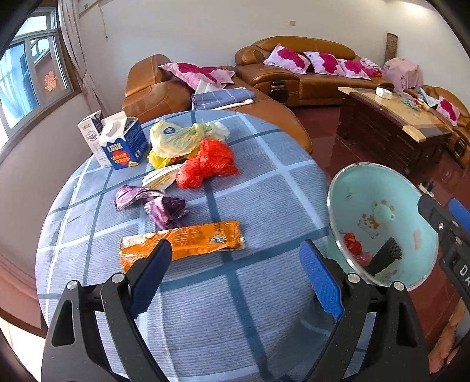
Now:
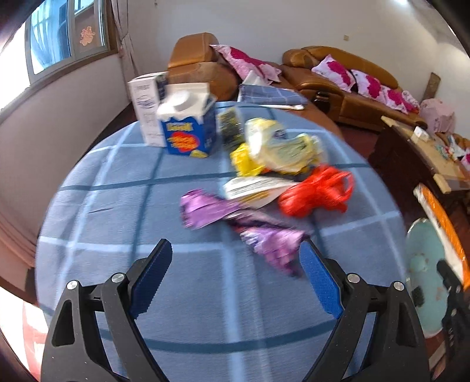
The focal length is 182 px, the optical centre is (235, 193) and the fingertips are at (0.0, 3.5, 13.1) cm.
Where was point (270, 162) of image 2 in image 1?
[169, 153]
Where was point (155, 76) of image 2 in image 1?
[92, 116]
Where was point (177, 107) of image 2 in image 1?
[108, 134]
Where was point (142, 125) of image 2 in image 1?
[94, 154]
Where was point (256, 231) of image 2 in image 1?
[147, 204]
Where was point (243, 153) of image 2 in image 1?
[152, 152]
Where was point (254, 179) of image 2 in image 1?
[161, 169]
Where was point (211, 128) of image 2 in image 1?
[139, 142]
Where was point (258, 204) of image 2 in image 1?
[164, 186]
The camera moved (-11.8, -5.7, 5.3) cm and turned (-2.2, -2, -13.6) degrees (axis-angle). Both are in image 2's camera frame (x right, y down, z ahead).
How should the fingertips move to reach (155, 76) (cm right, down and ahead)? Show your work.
Match in image 1: (92, 116)
Lens distortion: too large to triangulate
Depth: about 20.2 cm
Right of the camera: about -11.4 cm
Down from the camera: about -16.7 cm
From the fingertips = (right, down, depth) - fingertips = (-11.4, -16.7, 20.2) - (0.0, 3.5, 13.1) = (-11.4, -20.2, 7.1) cm
Between the fingers? no
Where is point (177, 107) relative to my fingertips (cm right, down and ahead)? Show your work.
Match in image 1: (108, 134)
Lens distortion: too large to triangulate
Depth: about 21.8 cm
Right of the camera: about -7.8 cm
Down from the camera: about -11.6 cm
From the fingertips = (right, down, depth) - fingertips = (-7.8, -11.6, 21.8) - (0.0, 3.5, 13.1) = (-7.8, -15.1, 8.7) cm
Between the fingers? no
